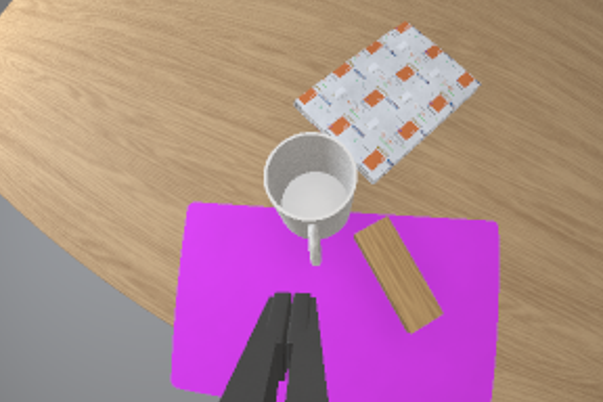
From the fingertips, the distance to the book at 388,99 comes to 39.5 centimeters.
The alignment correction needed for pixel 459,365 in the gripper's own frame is 17.6 centimeters right and 22.0 centimeters down.
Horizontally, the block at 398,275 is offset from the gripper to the right.
